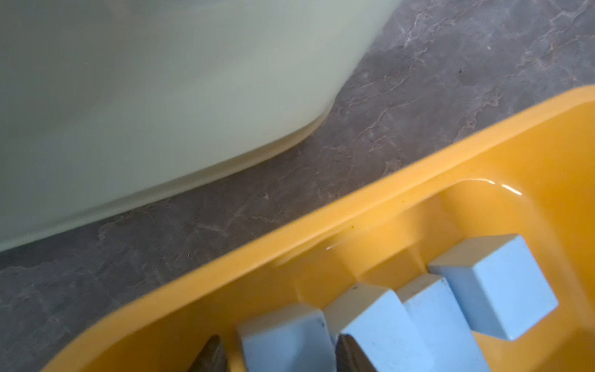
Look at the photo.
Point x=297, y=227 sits 72 mm from the camera.
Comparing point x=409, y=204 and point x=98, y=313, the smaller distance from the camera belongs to point x=98, y=313.
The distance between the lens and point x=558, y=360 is 157 mm.
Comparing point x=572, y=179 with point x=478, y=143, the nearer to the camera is point x=478, y=143.
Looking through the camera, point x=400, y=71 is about 170 mm away.
